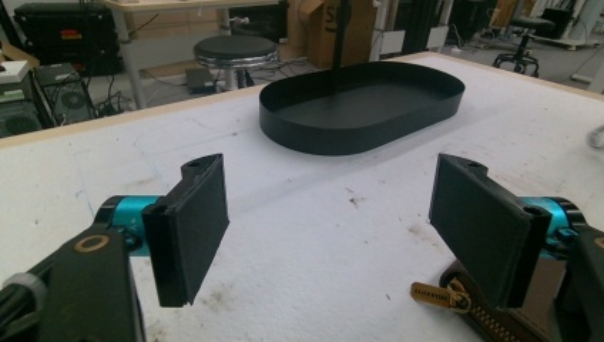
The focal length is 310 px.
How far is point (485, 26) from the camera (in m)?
3.47
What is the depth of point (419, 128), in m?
0.36
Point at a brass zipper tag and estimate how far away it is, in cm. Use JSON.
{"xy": [449, 298], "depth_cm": 15.9}
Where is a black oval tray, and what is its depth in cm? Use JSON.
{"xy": [325, 118], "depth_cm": 37.3}
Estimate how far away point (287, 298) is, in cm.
17.3
